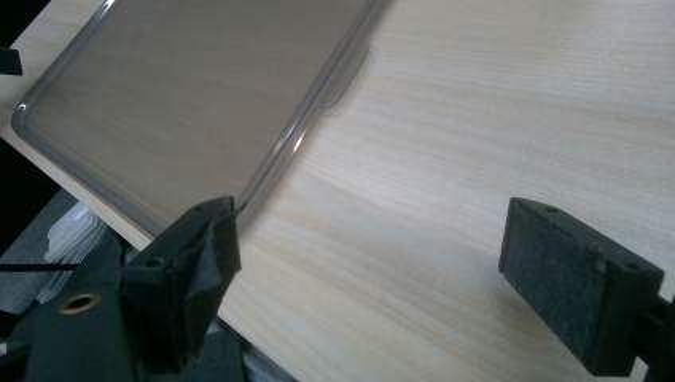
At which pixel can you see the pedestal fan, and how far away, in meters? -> I can't spot any pedestal fan.
